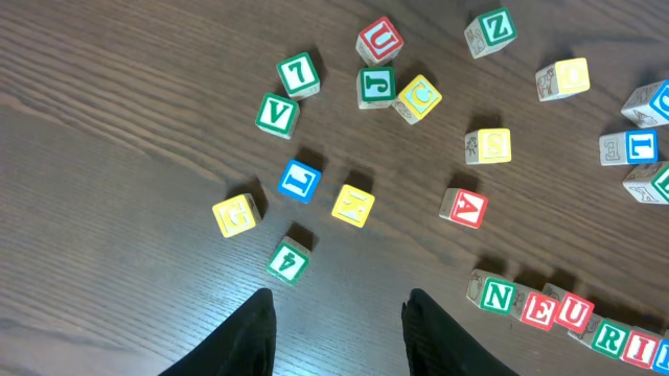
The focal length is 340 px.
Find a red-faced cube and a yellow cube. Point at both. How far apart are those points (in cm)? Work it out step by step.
Red-faced cube: at (379, 43), depth ≈ 29.8 cm
Yellow cube: at (351, 209), depth ≈ 30.0 cm
Gap across the image ≈ 14.8 cm
Depth gap = 30.0 - 29.8 = 0.2 cm
Straight-line distance = √(gap across the image² + depth gap²) = √(14.8² + 0.2²) = 14.8 cm
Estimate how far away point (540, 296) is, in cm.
30.8
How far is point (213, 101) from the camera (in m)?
0.323
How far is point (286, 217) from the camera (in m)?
0.327
